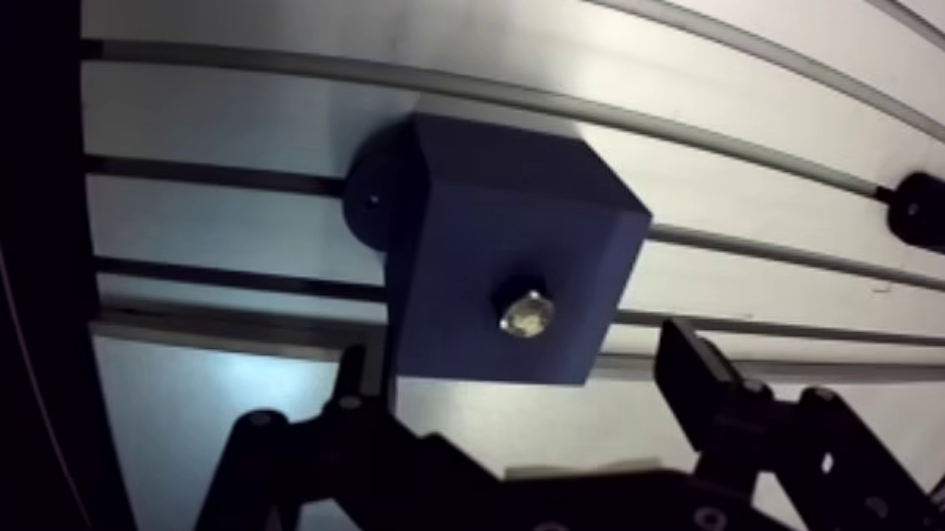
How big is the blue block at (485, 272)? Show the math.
Real size ≈ 9.7 cm
Edge pixels: (468, 380), (510, 128)
Apparent size = √((510 - 468)² + (380 - 128)²) = 255 px
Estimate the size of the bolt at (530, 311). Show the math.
Real size ≈ 1.6 cm
Edge pixels: (514, 336), (541, 295)
Apparent size = √((541 - 514)² + (336 - 295)²) = 49 px
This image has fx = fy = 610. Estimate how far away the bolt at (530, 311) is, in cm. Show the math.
Distance = focal length × real size / apparent size = 610 × 1.6 / 49 = 19.9 cm
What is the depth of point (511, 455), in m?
0.332
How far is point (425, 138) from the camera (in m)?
0.207
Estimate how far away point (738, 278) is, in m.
0.295
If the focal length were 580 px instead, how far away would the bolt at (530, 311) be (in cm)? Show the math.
Distance = focal length × real size / apparent size = 580 × 1.6 / 49 = 18.9 cm
